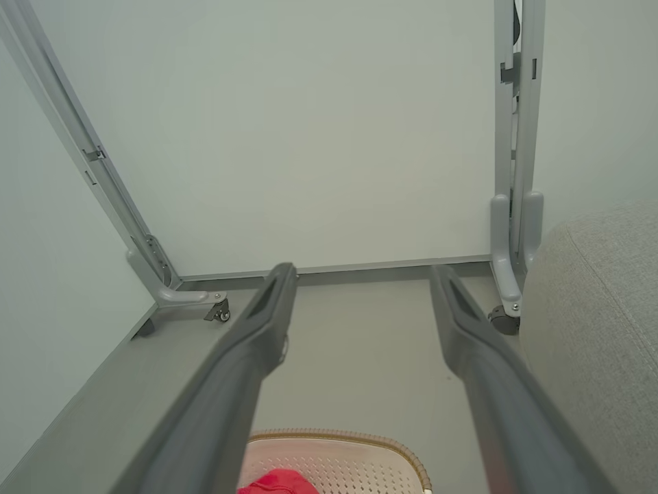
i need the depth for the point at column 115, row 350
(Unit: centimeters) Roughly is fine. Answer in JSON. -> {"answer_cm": 85}
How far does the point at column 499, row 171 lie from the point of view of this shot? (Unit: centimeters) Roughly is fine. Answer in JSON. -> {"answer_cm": 70}
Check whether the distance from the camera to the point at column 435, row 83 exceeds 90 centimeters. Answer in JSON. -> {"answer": false}
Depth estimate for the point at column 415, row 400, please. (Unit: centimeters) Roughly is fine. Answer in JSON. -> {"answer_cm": 62}
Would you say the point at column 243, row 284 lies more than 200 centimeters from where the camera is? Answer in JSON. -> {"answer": false}
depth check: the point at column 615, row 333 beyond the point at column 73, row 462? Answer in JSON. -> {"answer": false}
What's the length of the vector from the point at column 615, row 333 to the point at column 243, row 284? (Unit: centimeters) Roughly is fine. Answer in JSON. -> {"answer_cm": 97}
